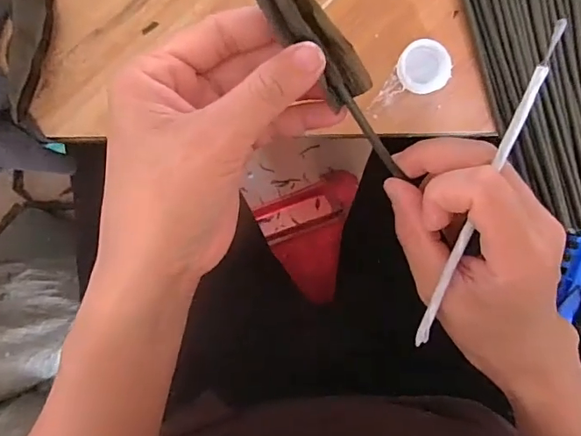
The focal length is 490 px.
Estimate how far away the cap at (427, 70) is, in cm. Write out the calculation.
Opposite edges: (396, 67), (452, 67)
Actual size: about 3.6 cm
Size in pixels = 452 - 396 = 56 px
Distance from the camera = focal length * actual size / size in pixels = 490 * 3.6 / 56 = 31.5 cm
